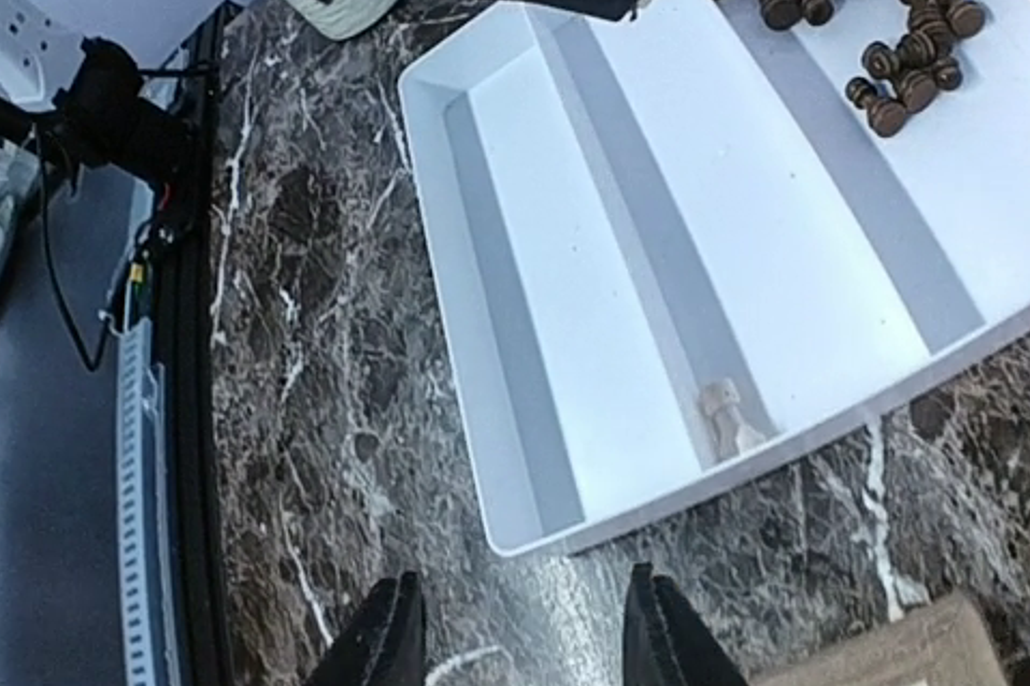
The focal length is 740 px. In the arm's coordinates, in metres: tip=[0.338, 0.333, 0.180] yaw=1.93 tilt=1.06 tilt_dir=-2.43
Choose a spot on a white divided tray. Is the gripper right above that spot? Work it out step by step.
White divided tray: at (667, 213)
Where the gripper would land: (791, 596)
Offset right in the image ≈ -0.031 m
Offset up in the image ≈ 0.158 m
Image right, in the arm's axes = (cos(yaw), sin(yaw)) = (cos(1.93), sin(1.93)) = (-0.352, 0.936)
Image up, in the arm's axes = (-sin(yaw), cos(yaw)) = (-0.936, -0.352)
Move = offset right · image right + offset up · image up = -0.031 · (-0.352, 0.936) + 0.158 · (-0.936, -0.352) = (-0.137, -0.085) m
Goal = tip + move = (0.338, 0.333) + (-0.137, -0.085) = (0.201, 0.248) m
Distance to move = √((-0.137)² + (-0.085)²) = 0.161 m
Lined up (within 0.02 m)? 0.161 ≥ 0.02, so no
